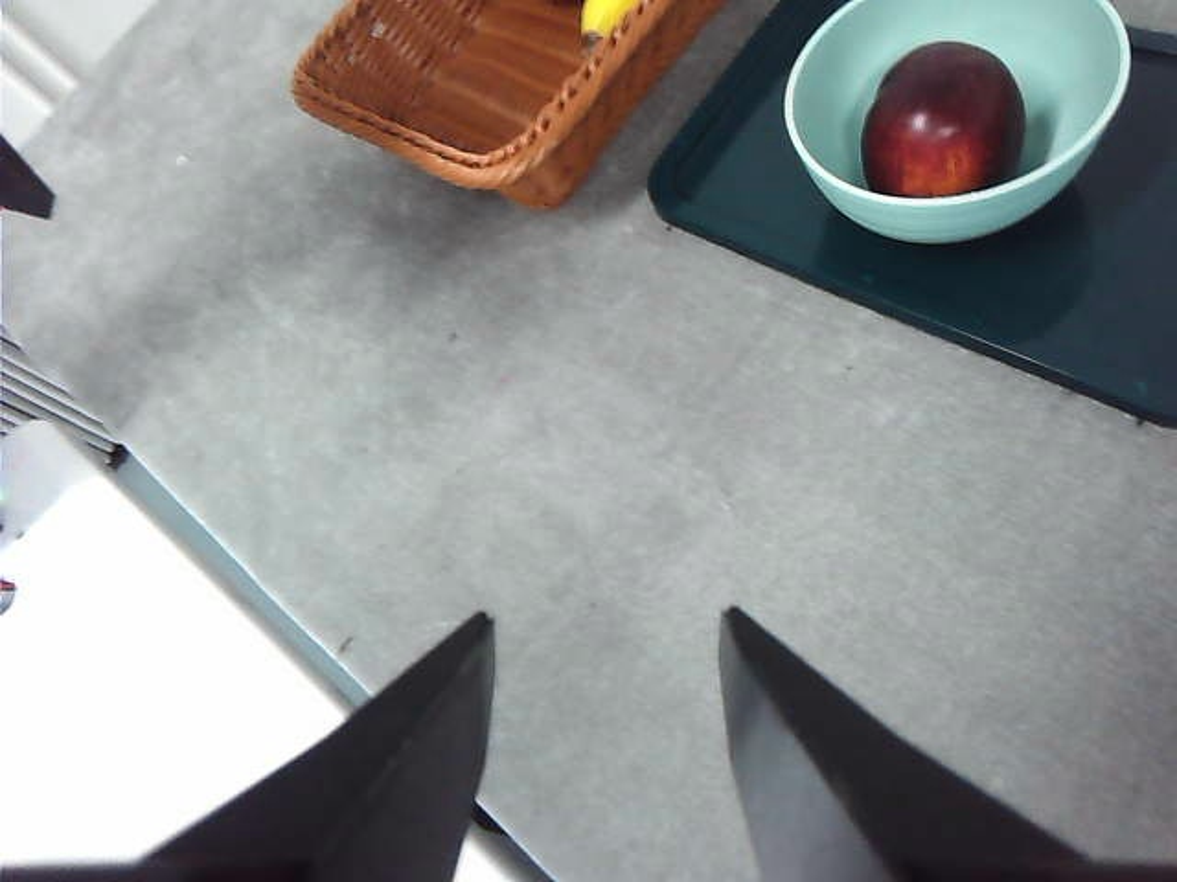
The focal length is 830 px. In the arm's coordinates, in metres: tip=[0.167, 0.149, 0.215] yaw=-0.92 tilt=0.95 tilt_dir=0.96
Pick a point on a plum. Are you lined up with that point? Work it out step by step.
Plum: at (942, 120)
Going straight down, the gripper lands at: (821, 793)
Gap right in the image ≈ 0.080 m
Gap up in the image ≈ 0.217 m
Image right, in the arm's axes = (cos(yaw), sin(yaw)) = (cos(-0.92), sin(-0.92)) = (0.606, -0.796)
Image up, in the arm's axes = (-sin(yaw), cos(yaw)) = (0.796, 0.606)
Move = gap right × image right + gap up × image up = 0.080 × (0.606, -0.796) + 0.217 × (0.796, 0.606) = (0.221, 0.068) m
New position = tip + move = (0.167, 0.149) + (0.221, 0.068) = (0.388, 0.217) m
Length of the move = √(0.221² + 0.068²) = 0.231 m
Lined up (within 0.02 m)? 0.231 ≥ 0.02, so no
